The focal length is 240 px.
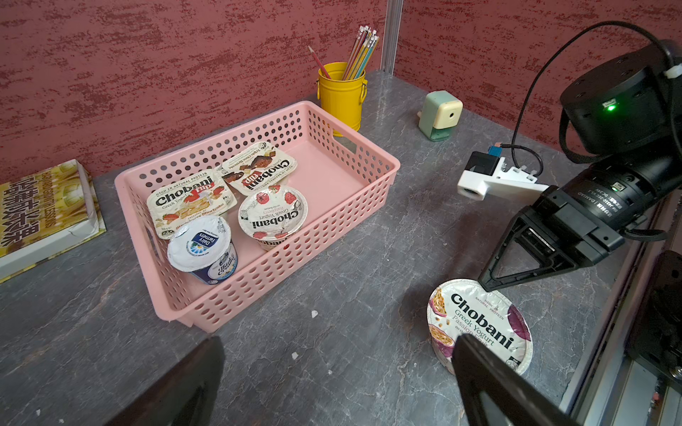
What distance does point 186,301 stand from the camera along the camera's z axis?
0.280m

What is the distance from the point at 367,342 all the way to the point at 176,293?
0.734ft

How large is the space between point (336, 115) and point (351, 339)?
0.409 m

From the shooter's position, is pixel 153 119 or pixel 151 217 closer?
pixel 151 217

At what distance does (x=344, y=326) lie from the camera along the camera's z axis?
0.969 ft

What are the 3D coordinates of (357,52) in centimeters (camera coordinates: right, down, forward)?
(3.8, -29.0, 46.7)

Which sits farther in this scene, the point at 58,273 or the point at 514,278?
the point at 58,273

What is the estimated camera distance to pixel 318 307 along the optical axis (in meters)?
0.309

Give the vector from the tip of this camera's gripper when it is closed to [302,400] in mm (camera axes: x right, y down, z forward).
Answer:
(-38, 136, 154)

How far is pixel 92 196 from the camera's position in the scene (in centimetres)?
42.1

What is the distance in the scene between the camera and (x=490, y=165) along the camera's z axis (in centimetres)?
27.7

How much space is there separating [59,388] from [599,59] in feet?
3.094

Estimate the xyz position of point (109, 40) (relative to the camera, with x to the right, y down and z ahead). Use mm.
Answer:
(-378, -263, 393)

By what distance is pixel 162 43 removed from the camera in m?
0.437

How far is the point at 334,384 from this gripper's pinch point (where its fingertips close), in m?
0.206

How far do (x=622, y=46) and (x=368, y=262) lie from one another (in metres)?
0.592

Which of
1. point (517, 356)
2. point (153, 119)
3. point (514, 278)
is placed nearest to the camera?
point (517, 356)

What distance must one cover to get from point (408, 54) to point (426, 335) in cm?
77.8

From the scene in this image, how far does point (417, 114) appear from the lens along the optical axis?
610 mm

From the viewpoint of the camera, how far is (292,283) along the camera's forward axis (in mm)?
331

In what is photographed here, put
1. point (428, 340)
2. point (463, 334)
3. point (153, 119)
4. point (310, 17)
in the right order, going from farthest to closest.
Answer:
1. point (310, 17)
2. point (153, 119)
3. point (428, 340)
4. point (463, 334)

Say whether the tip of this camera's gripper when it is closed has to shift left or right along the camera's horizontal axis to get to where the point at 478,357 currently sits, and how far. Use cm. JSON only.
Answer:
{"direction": "right", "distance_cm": 4.6}

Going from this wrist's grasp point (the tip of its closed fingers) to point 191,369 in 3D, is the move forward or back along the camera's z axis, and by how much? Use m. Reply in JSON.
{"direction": "back", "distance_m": 0.019}

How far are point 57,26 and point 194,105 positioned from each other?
0.204 metres

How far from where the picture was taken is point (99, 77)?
41.0cm

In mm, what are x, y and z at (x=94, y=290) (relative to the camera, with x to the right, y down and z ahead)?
(-330, 102, 322)
